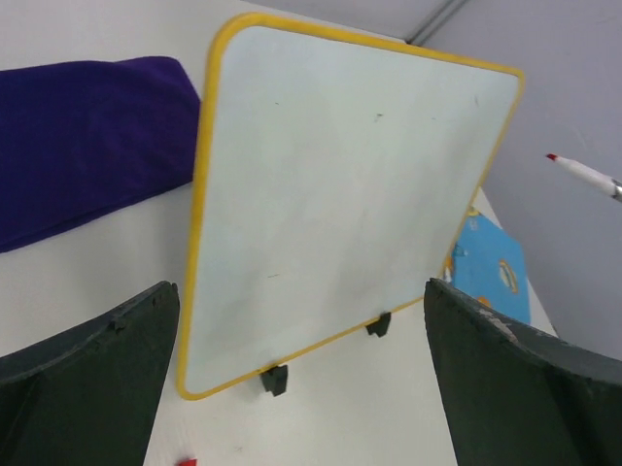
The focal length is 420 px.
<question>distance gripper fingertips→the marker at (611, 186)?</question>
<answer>Estimated at 0.207 m.</answer>
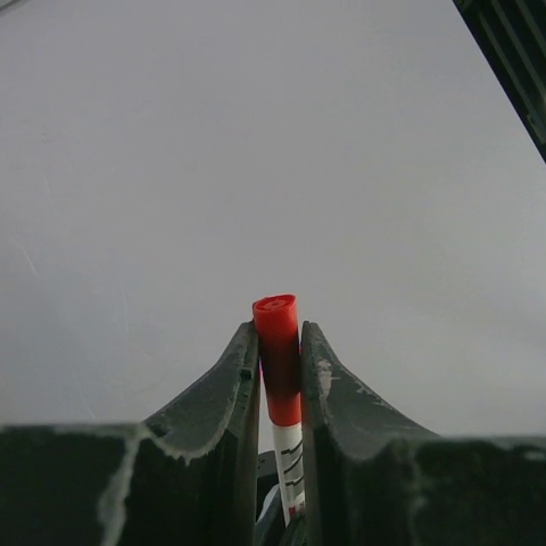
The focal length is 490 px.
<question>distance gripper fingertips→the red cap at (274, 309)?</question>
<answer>Estimated at 0.019 m.</answer>
